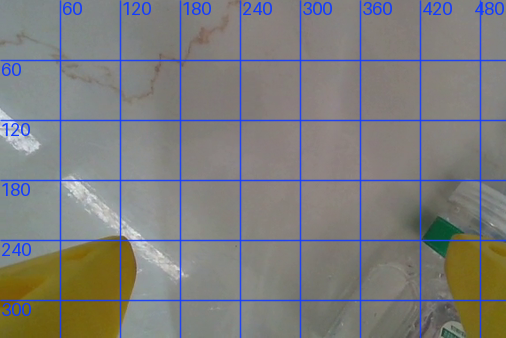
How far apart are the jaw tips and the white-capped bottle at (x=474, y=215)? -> That's about 15.4 cm.
